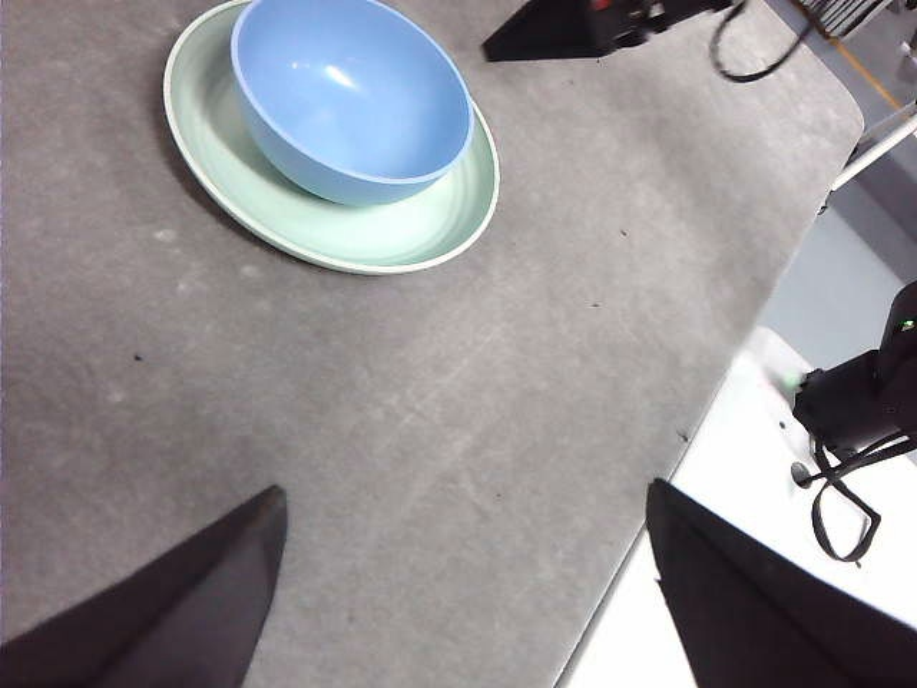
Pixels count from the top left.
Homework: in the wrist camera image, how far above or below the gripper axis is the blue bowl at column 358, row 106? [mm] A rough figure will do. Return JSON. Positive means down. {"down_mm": -68}
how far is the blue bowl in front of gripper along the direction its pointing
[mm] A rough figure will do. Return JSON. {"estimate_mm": 349}
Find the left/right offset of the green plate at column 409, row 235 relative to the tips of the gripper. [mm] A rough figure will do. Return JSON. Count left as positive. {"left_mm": 39}
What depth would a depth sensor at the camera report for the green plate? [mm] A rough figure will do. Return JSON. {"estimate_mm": 403}
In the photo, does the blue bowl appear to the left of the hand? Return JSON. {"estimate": true}
